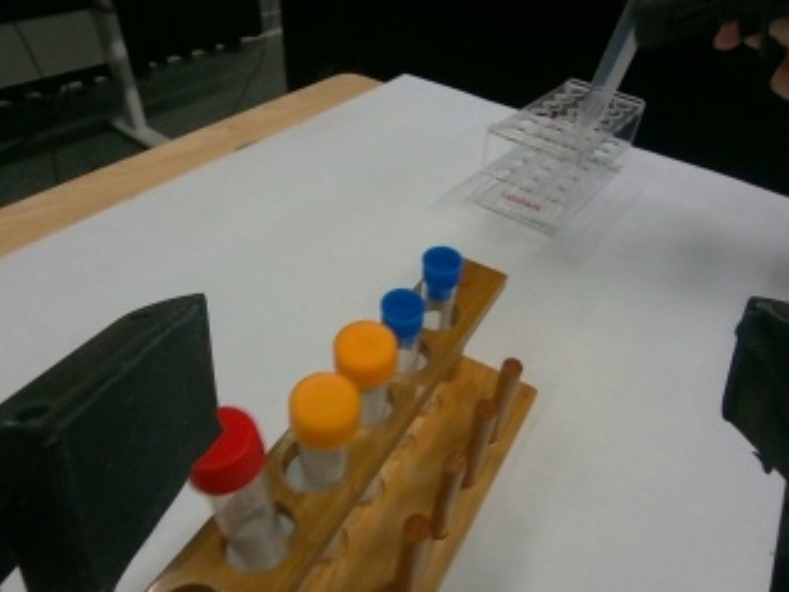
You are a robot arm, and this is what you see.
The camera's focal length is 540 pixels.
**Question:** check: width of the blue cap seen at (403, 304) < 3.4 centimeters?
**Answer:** Yes.

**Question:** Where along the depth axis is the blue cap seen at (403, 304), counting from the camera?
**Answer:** The camera is 7.7 inches from the blue cap seen at (403, 304).

